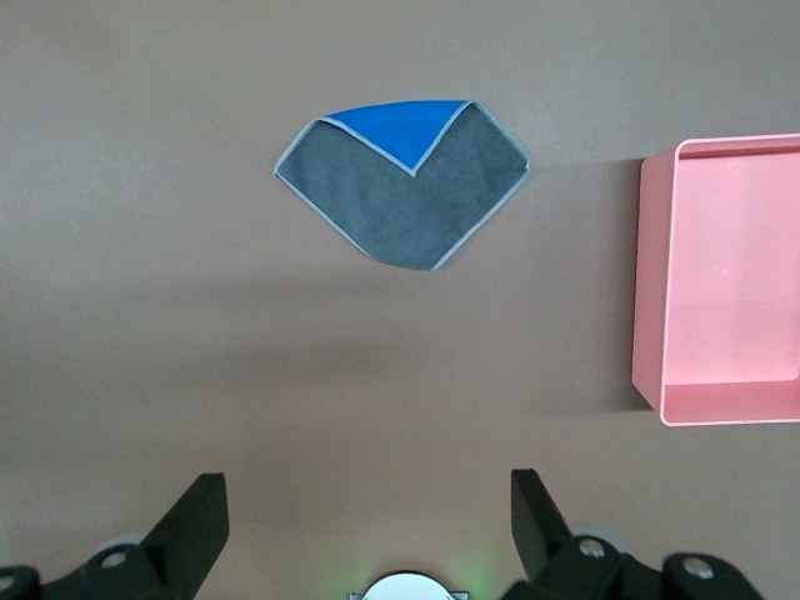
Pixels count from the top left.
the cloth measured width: 22 cm
